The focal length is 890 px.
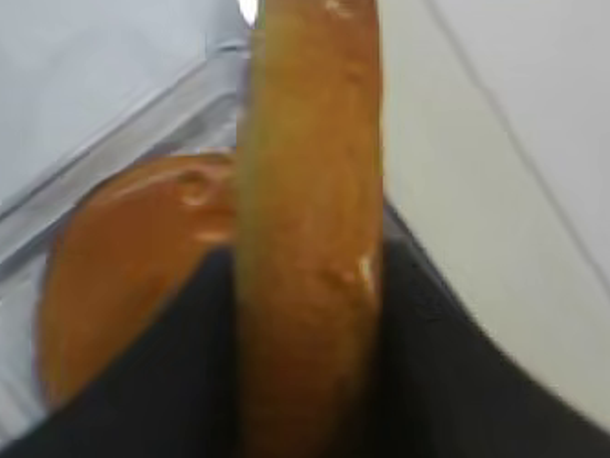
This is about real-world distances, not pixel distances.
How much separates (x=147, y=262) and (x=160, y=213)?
0.015 meters

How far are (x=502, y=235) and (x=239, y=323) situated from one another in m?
0.211

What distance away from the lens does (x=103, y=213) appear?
271 millimetres

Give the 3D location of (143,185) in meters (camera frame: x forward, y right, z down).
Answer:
(0.272, -0.049, -0.013)

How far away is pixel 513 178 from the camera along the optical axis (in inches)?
11.61

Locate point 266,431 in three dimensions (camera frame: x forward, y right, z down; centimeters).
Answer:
(10.0, -0.4, 2.2)

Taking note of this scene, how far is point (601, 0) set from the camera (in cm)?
29.3

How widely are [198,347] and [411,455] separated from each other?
2.2 cm

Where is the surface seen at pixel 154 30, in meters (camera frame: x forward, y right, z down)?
(0.287, -0.049, -0.065)

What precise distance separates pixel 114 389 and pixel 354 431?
0.030 meters

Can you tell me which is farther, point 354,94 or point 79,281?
point 79,281

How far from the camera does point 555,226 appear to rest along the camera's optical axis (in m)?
0.297

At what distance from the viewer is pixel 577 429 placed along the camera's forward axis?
75 millimetres

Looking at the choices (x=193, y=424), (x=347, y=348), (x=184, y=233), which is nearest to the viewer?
(x=193, y=424)

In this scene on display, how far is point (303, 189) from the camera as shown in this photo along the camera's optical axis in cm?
9.9

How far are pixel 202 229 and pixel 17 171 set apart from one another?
67mm

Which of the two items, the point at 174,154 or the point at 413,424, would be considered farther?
the point at 174,154

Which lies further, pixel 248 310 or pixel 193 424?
pixel 248 310

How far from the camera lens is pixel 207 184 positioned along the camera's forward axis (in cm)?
27.3

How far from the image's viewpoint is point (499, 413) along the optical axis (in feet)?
0.254

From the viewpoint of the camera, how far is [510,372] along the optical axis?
85 mm

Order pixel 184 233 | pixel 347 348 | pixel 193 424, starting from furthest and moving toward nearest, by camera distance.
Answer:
1. pixel 184 233
2. pixel 347 348
3. pixel 193 424
